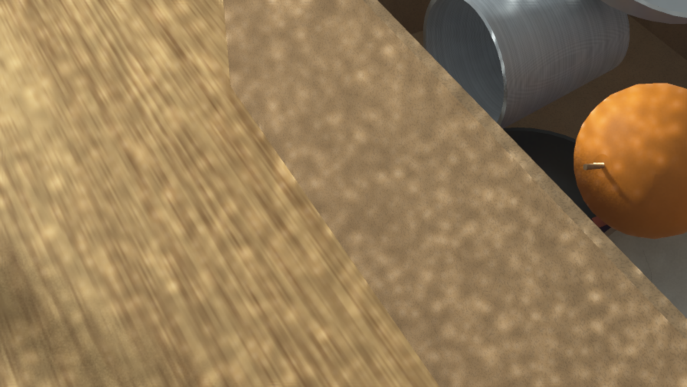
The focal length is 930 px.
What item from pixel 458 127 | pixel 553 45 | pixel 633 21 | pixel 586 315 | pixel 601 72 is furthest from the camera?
pixel 633 21

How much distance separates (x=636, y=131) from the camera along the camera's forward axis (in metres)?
0.382

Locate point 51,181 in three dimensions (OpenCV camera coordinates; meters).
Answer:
(-0.175, -0.007, 0.560)

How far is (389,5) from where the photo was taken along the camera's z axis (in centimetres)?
64.1

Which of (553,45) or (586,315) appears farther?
(553,45)

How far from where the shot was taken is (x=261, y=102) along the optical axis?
22.66 inches

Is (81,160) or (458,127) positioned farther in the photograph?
(81,160)

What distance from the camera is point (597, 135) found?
39.5cm

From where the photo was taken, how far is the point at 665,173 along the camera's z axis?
37.6cm

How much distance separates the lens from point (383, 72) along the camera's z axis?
40.3 cm

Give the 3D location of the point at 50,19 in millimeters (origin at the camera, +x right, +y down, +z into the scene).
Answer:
(-213, -126, 679)

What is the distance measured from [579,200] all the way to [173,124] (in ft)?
0.842

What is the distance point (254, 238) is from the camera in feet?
1.738

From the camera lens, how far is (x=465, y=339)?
41.5 centimetres

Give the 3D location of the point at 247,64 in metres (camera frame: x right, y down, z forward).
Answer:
(-0.060, -0.080, 0.577)

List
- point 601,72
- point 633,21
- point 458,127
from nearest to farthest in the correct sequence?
point 458,127
point 601,72
point 633,21

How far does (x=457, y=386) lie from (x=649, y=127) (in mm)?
151

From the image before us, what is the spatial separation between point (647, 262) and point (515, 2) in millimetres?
160

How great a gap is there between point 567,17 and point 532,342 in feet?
0.724

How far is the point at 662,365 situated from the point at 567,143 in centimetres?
26.5

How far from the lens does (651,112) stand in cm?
38.2

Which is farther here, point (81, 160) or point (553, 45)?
point (81, 160)

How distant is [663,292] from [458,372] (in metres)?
0.100
